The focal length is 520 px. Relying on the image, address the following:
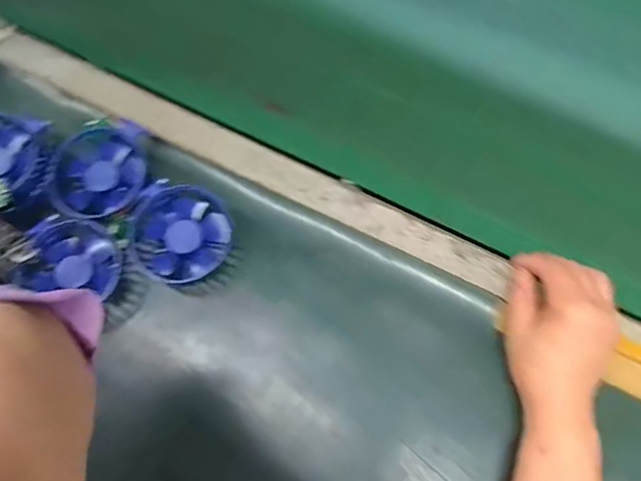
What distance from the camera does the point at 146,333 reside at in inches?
18.35

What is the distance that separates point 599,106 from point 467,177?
174mm

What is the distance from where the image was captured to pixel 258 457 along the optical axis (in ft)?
1.377

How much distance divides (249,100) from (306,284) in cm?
109.2

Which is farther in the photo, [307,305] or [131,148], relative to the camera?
[131,148]

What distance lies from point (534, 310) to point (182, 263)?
30.4 cm

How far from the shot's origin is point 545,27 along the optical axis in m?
0.597

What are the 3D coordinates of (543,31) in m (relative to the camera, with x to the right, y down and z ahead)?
(0.257, -0.240, 0.598)

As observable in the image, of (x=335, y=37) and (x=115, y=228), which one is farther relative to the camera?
(x=335, y=37)

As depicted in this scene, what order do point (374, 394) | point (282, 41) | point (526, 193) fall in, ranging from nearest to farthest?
point (374, 394)
point (526, 193)
point (282, 41)

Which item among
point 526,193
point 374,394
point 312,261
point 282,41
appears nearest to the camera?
point 374,394

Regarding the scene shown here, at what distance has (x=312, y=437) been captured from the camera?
1.395 ft

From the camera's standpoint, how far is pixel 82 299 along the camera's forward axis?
288 millimetres

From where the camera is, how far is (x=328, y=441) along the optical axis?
425 mm

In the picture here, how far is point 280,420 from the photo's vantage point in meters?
0.431

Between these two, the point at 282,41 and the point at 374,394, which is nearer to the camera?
the point at 374,394

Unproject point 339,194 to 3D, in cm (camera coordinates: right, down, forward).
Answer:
(1.8, -4.4, 49.7)

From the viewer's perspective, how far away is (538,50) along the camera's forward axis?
60.4 centimetres

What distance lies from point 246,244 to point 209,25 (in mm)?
865

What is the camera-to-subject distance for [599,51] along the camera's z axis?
60.3 cm

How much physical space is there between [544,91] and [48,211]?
56.6cm

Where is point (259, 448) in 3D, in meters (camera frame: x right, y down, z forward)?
(-0.049, 0.169, 0.422)

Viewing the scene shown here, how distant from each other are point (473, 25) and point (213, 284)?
0.403 m
